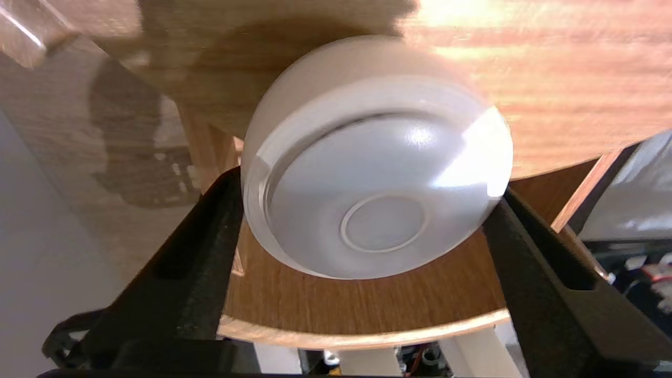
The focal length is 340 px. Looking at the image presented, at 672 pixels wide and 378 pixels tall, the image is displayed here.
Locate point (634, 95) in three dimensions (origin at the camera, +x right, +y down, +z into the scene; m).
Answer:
(0.138, -0.045, 0.156)

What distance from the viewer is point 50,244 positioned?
2.775ft

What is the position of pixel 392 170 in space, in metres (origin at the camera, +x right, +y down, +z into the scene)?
(0.015, -0.006, 0.088)

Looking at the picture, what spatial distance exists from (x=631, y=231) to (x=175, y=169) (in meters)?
0.978

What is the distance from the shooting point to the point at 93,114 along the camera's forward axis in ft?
2.481

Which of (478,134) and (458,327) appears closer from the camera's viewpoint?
(478,134)

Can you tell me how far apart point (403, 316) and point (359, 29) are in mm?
257

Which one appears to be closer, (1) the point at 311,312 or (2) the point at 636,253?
(1) the point at 311,312

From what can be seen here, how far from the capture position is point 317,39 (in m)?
0.120

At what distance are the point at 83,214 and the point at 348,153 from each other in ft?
3.648

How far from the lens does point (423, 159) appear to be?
0.087m

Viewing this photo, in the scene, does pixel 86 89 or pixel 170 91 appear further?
pixel 86 89

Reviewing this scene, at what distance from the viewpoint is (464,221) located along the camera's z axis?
10.3 centimetres

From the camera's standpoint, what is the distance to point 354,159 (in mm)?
86

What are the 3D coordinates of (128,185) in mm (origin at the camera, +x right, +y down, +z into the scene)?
(-547, -21, 894)

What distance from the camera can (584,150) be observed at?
17.3 centimetres

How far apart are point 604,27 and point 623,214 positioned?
2.019ft

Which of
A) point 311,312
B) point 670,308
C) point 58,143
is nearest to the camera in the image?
point 311,312

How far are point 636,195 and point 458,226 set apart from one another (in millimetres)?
658

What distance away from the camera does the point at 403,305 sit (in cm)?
31.4

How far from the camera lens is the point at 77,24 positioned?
10.5 cm

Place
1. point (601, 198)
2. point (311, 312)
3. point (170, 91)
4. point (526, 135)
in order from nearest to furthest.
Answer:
point (170, 91)
point (526, 135)
point (311, 312)
point (601, 198)

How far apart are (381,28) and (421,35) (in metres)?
0.016
